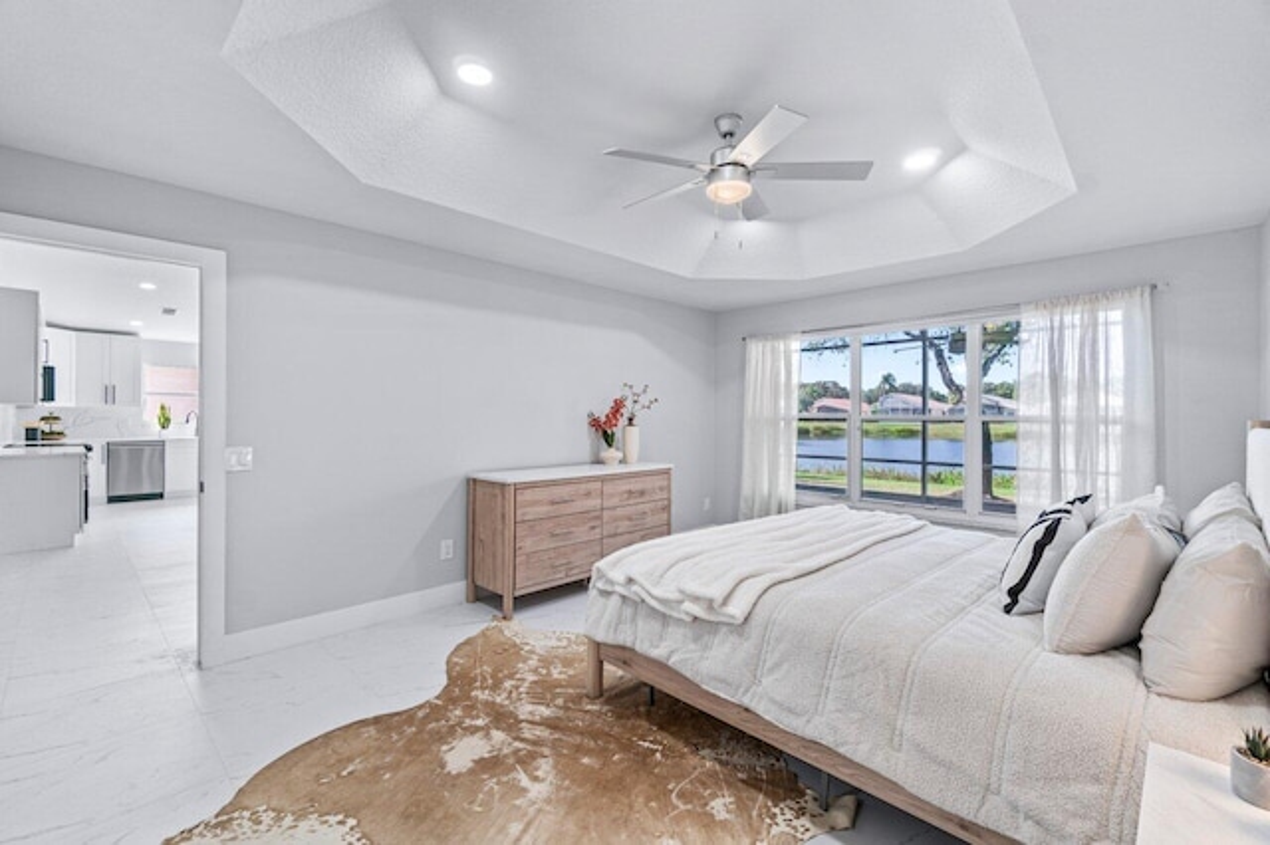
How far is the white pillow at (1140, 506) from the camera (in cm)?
215.8
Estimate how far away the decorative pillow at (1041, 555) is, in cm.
190.4
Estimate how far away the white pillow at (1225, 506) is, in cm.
209.5
